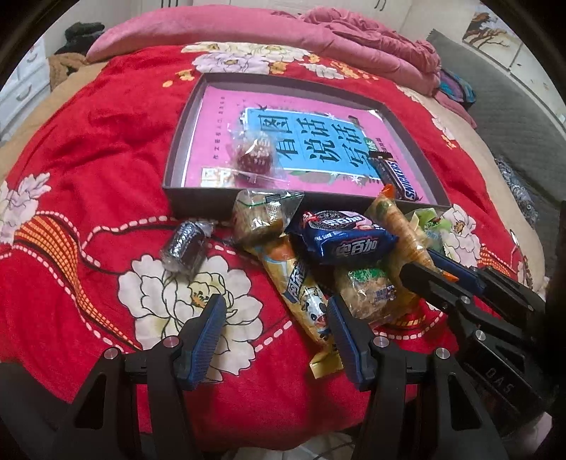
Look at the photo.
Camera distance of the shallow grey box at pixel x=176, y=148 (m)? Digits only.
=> 0.162
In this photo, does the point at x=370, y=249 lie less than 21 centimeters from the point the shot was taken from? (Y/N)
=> Y.
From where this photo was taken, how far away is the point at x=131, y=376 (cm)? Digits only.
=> 5.8
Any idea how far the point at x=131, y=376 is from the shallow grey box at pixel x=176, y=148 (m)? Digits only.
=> 0.172
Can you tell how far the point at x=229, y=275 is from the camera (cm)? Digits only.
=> 14.9
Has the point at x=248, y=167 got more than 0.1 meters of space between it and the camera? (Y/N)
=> Y.
